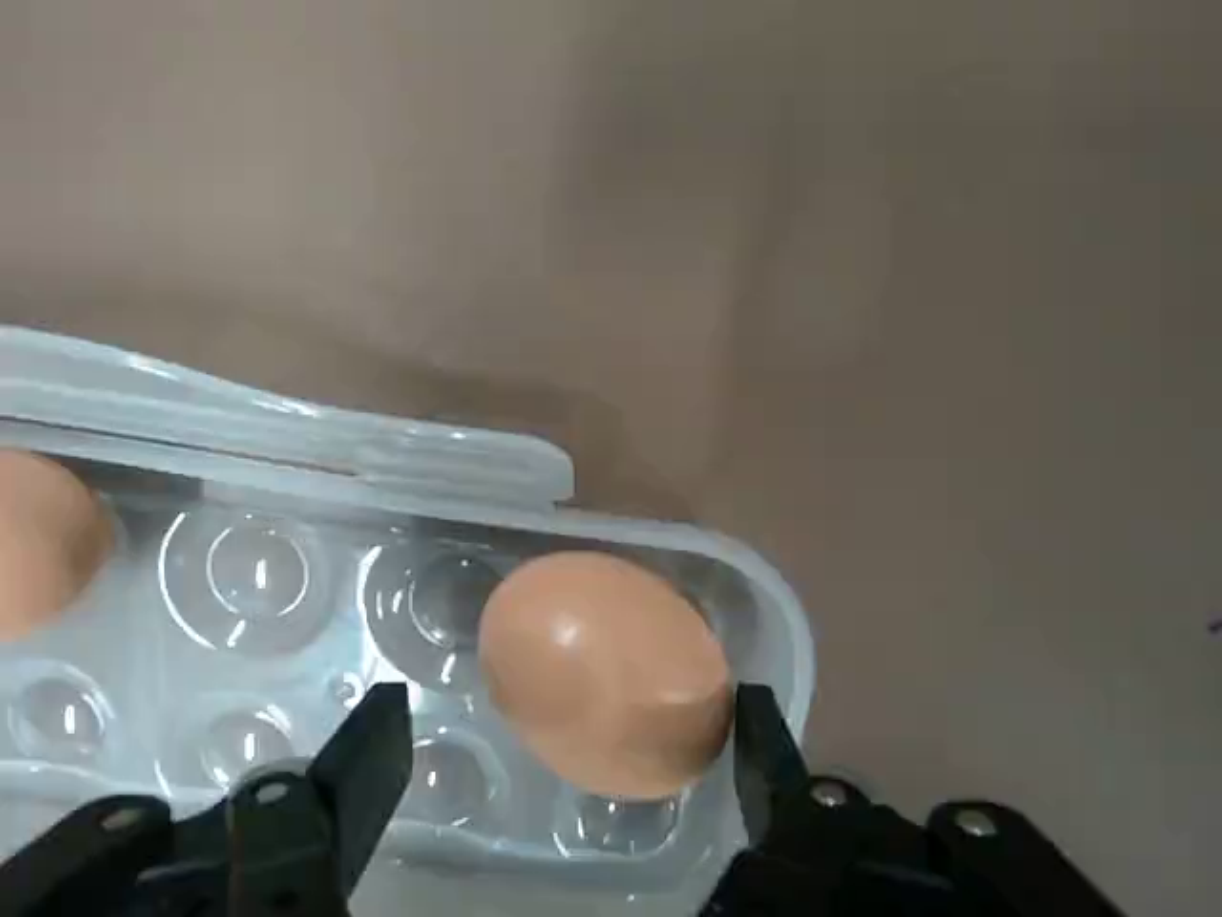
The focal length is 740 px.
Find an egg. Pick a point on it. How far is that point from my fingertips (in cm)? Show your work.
Where the fingertips would meet: pixel (575, 709), depth ≈ 15.6 cm
Egg: pixel (604, 669), depth ≈ 13.0 cm
Forward = object depth - fingertip depth = 13.0 - 15.6 = -2.6 cm
Right of the fingertips ≈ 0.7 cm
Down from the fingertips ≈ -1.6 cm
Distance = √(forward² + right² + down²) = √((-2.6)² + 0.7² + (-1.6)²) = 3.1 cm
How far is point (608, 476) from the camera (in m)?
0.165
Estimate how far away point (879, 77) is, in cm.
15.0
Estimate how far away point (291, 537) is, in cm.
16.5
